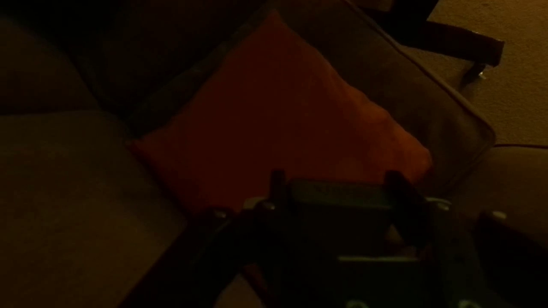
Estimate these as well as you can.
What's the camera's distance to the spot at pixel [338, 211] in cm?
14.3 centimetres

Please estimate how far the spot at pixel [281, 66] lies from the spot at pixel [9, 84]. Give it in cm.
43.9 centimetres

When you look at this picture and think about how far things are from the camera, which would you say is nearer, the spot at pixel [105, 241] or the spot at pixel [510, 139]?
The spot at pixel [105, 241]

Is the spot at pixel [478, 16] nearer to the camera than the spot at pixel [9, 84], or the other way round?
The spot at pixel [9, 84]

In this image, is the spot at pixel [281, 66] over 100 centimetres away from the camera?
No

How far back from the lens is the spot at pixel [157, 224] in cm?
47.2 centimetres

